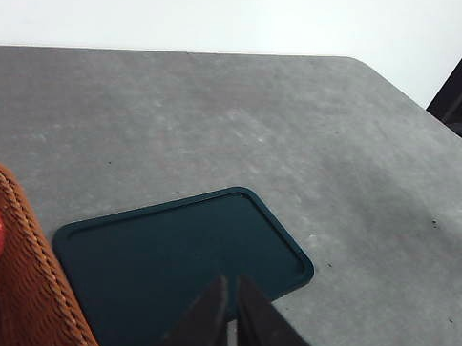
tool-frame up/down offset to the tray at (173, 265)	down by 18 centimeters
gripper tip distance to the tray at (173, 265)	36 centimeters
